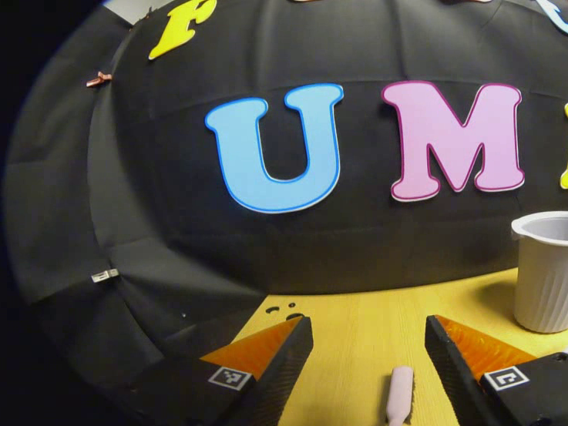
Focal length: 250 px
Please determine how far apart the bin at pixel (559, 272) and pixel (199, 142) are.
That's roughly 91.5 centimetres.
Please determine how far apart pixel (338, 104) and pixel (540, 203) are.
That's roughly 64.2 centimetres.
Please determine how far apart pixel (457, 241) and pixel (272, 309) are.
That's roughly 57.4 centimetres.
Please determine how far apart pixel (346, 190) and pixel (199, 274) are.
That's roughly 57.9 centimetres.
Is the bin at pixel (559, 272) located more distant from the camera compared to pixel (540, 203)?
no
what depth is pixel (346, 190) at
56.9 centimetres from the camera.
